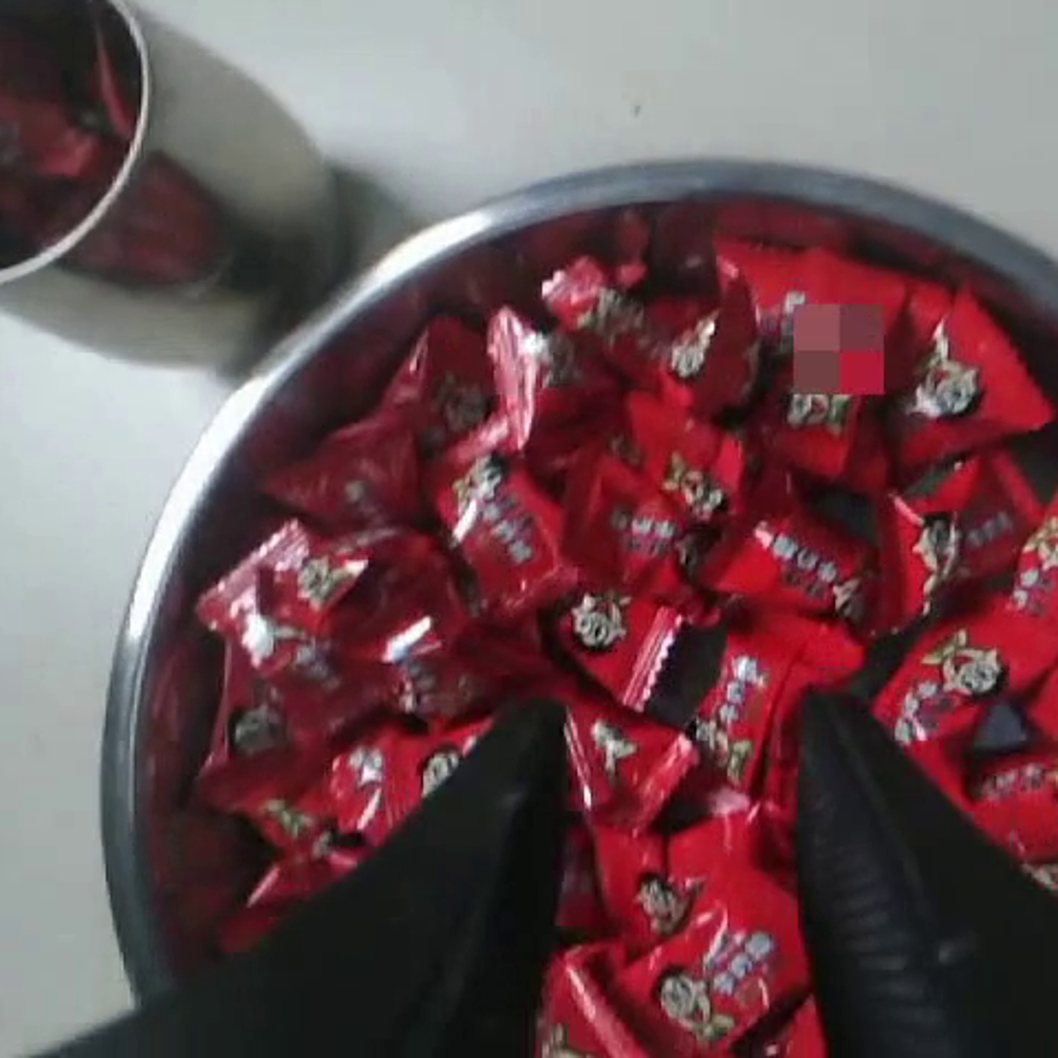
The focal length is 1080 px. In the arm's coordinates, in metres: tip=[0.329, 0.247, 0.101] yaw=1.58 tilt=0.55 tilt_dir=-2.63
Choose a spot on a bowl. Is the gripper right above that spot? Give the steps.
Bowl: pixel (164, 640)
Where the gripper would land: (827, 696)
Offset right in the picture ≈ -0.134 m
Offset up in the picture ≈ 0.010 m
Picture right, in the arm's axes = (cos(yaw), sin(yaw)) = (cos(1.58), sin(1.58)) = (-0.009, 1.000)
Picture up, in the arm's axes = (-sin(yaw), cos(yaw)) = (-1.000, -0.009)
Move = offset right × picture right + offset up × picture up = -0.134 × (-0.009, 1.000) + 0.010 × (-1.000, -0.009) = (-0.009, -0.134) m
Target = tip + move = (0.329, 0.247) + (-0.009, -0.134) = (0.320, 0.113) m
Length of the move = √((-0.009)² + (-0.134)²) = 0.134 m
Lined up (within 0.02 m)? 0.134 ≥ 0.02, so no
